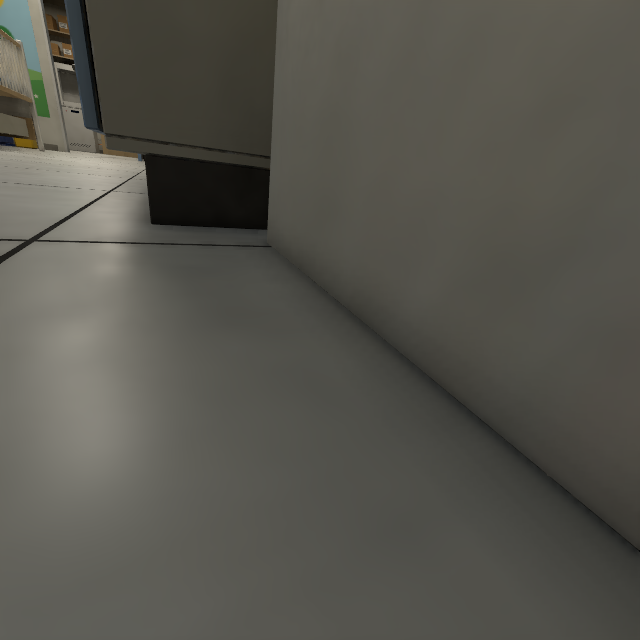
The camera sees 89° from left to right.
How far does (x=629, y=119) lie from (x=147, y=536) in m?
0.17

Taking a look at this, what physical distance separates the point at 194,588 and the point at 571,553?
101mm

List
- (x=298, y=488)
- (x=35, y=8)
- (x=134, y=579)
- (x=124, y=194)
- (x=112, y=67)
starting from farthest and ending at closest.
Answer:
(x=35, y=8)
(x=124, y=194)
(x=112, y=67)
(x=298, y=488)
(x=134, y=579)

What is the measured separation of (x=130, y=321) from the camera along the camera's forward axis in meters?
0.18

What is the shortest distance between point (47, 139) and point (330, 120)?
19.908ft

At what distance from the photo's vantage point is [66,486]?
0.09 meters

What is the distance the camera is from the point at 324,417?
0.13 m

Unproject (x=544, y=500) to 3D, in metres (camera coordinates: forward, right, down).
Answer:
(0.105, 0.074, 0.059)

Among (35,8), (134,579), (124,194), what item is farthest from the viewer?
(35,8)

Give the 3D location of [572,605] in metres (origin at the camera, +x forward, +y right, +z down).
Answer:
(0.078, 0.062, 0.070)

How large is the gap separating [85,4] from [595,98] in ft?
1.69

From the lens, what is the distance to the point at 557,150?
104 mm

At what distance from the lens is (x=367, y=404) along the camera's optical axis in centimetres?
14.1

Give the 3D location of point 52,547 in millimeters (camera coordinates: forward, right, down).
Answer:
(77, -64, 55)

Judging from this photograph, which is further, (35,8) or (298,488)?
(35,8)

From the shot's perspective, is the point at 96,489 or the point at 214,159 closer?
the point at 96,489

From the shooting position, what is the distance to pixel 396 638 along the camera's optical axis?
6.9 centimetres

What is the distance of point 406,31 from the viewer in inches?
6.41

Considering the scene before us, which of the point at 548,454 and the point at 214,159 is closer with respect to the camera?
the point at 548,454

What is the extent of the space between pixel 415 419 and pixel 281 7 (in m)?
0.41

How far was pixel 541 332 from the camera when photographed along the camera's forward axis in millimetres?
113

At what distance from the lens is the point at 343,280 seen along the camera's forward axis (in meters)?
0.24

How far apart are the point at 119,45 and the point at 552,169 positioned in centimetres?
48.1
